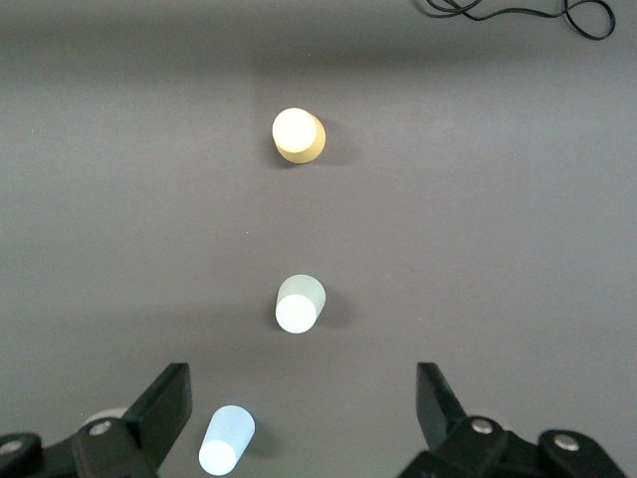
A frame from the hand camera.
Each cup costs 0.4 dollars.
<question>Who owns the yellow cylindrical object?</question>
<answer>Can't tell from the photo.</answer>
<question>What is the distance between the camera and the blue cup located at (226, 439)? Measure in inches. Say it as you would aloud.</question>
<answer>Twenty-three inches.</answer>
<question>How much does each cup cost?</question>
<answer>Each cup costs 0.4 dollars.</answer>
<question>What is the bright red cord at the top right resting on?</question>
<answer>The cord is black, on a grey surface.</answer>
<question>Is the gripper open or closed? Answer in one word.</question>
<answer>Open</answer>
<question>From the camera's point of view, which is nearer: the yellow cup located at (299, 135) or pixel (0, 129)?</question>
<answer>The yellow cup located at (299, 135).</answer>
